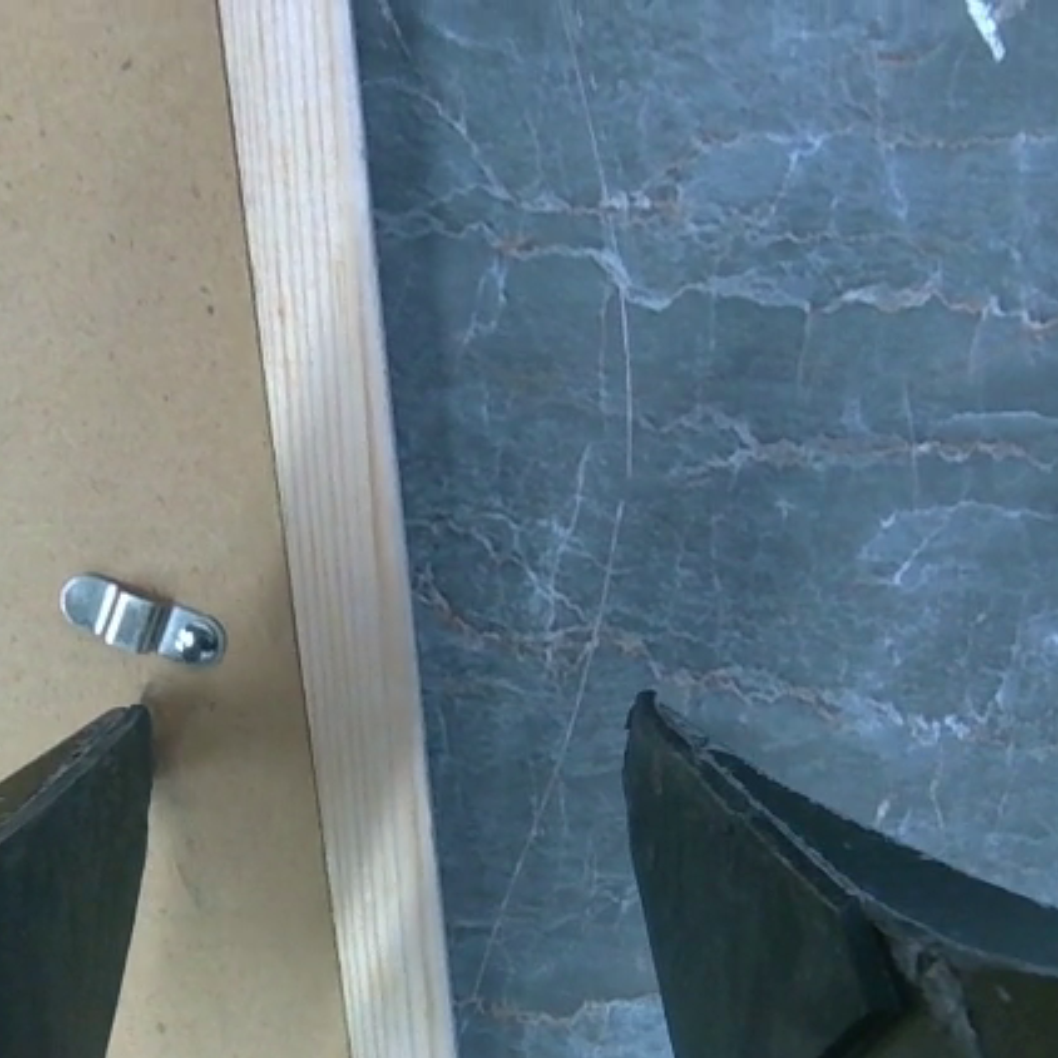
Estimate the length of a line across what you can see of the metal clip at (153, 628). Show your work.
Actual size ≈ 2.4 cm
Endpoints: (60, 593), (219, 653)
Size in pixels = √((219 − 60)² + (653 − 593)²) = 170 px
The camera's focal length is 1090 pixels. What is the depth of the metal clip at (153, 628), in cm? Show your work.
Distance from the camera = focal length × actual size / size in pixels = 1090 × 2.4 / 170 = 15.4 cm
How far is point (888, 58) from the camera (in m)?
0.144
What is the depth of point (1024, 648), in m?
0.161
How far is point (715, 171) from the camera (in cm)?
14.7
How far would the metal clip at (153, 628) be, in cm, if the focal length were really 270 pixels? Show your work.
Distance from the camera = focal length × actual size / size in pixels = 270 × 2.4 / 170 = 3.8 cm
